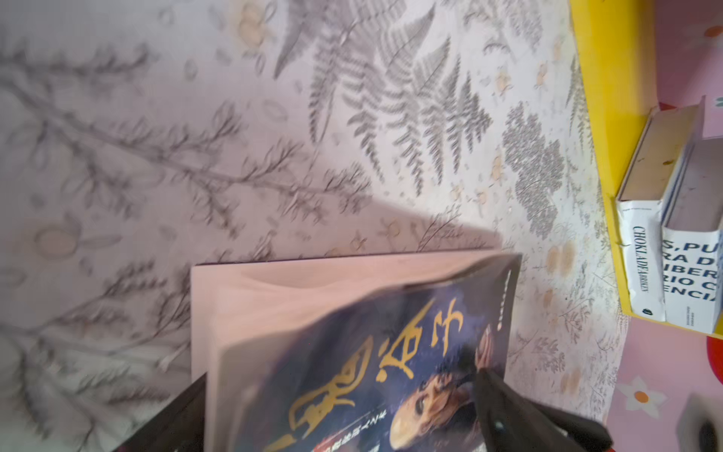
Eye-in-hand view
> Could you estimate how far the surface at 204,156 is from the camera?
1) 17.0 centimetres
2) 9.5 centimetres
2
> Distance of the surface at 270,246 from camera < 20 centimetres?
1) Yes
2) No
1
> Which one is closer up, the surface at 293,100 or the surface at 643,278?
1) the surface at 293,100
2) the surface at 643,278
1
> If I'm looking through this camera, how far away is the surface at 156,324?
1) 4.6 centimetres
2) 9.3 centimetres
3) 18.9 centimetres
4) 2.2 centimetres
2
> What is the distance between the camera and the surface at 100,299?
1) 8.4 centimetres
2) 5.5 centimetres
1
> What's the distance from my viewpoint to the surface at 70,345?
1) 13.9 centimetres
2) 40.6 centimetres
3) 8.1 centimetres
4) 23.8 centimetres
3
